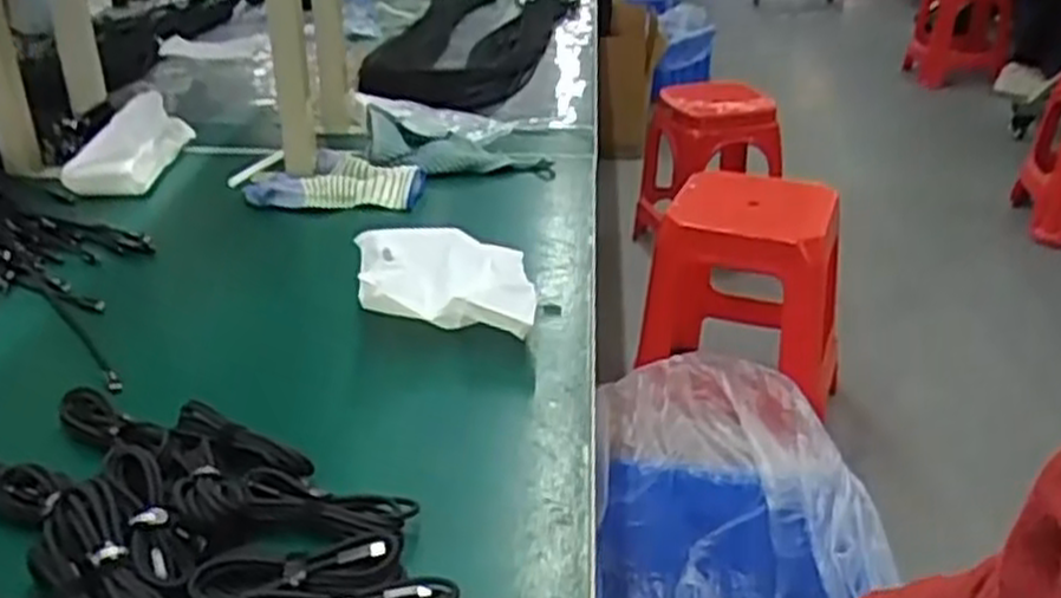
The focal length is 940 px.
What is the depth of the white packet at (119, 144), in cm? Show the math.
Edges: (68, 190), (162, 96)
True size ≈ 14.8 cm
Size in the image = √((162 - 68)² + (190 - 96)²) = 133 px
Distance from the camera = focal length × true size / size in the image = 940 × 14.8 / 133 = 104.6 cm
